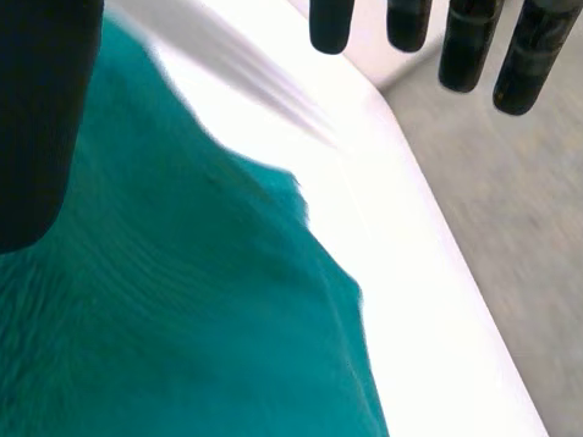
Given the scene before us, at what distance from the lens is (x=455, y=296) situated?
516 millimetres

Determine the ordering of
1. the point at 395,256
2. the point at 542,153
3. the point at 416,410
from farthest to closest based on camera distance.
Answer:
the point at 542,153 > the point at 395,256 > the point at 416,410

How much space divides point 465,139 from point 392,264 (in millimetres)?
357

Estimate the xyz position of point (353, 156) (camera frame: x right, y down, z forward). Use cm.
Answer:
(6.6, -6.5, 50.5)

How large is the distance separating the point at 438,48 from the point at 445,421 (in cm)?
63.2

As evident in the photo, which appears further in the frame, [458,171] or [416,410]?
[458,171]

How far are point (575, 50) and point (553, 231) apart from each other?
0.848 ft

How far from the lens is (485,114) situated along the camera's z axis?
68.9 cm

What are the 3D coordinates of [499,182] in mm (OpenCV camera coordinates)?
(282, -49, 639)

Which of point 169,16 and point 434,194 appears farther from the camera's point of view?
point 434,194

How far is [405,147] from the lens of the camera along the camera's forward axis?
0.73m

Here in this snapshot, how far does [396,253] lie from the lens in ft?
1.47

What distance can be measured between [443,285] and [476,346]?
69mm

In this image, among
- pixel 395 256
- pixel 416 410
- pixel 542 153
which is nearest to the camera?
pixel 416 410

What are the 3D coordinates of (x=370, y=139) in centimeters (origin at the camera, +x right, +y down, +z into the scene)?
(9.9, -9.8, 59.8)

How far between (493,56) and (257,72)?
463 mm

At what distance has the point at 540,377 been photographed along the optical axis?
1.721ft

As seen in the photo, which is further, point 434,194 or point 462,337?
point 434,194

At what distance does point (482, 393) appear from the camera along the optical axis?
42.0cm

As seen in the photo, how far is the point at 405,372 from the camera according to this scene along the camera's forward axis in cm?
33.1

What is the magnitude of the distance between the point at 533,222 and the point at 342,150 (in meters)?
0.28

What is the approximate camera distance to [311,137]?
43.5 centimetres

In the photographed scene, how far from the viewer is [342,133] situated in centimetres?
51.7
